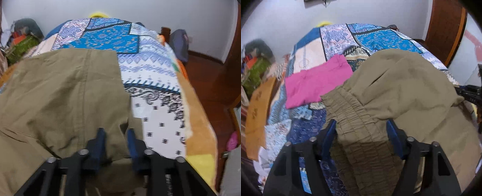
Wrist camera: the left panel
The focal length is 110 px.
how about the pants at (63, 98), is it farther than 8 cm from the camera yes
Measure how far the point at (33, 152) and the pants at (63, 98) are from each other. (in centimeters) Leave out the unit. 8.5
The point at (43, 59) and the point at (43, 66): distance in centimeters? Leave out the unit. 3.2
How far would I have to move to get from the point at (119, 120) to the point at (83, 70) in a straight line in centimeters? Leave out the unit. 10.7
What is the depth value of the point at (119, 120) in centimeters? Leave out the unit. 12.2
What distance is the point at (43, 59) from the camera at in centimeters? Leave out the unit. 18.0
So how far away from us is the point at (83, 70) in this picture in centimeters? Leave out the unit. 17.1
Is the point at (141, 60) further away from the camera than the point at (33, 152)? yes
